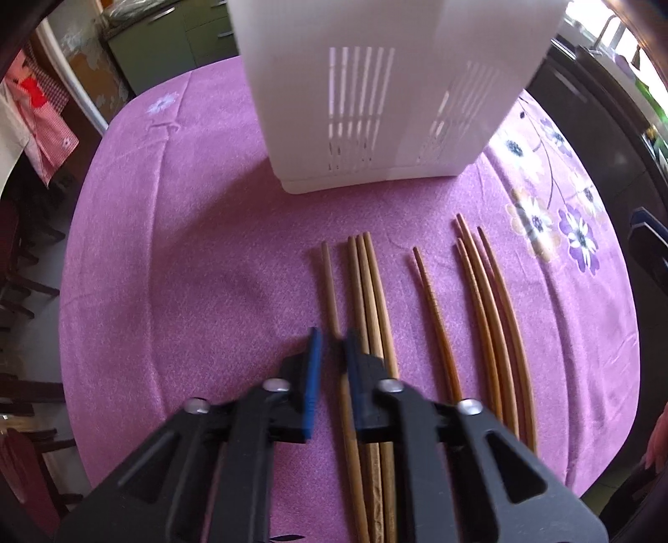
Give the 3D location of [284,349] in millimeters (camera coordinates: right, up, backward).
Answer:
(-24, -39, -128)

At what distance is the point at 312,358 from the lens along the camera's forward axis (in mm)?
98

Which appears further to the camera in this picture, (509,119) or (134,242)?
(509,119)

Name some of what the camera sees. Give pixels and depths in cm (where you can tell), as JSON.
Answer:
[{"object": "chair", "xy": [25, 259]}, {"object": "purple tablecloth", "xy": [188, 259], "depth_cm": 14.2}, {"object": "white utensil caddy", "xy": [393, 92], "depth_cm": 8.6}]

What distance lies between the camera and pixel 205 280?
138 millimetres

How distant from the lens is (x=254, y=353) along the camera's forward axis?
127 millimetres

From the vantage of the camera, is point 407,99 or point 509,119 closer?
point 407,99

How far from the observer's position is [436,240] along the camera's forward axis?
14.7 cm

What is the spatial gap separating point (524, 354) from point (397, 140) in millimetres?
150

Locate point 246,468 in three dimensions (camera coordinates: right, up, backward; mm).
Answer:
(-20, -46, -45)

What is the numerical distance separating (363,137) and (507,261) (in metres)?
0.123

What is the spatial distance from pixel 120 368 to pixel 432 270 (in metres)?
0.210

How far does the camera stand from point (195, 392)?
0.119m

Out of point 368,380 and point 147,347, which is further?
point 147,347

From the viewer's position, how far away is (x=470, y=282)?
0.138m

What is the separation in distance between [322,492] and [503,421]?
4.58 inches

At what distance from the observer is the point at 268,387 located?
76mm

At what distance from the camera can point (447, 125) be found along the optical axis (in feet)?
0.356
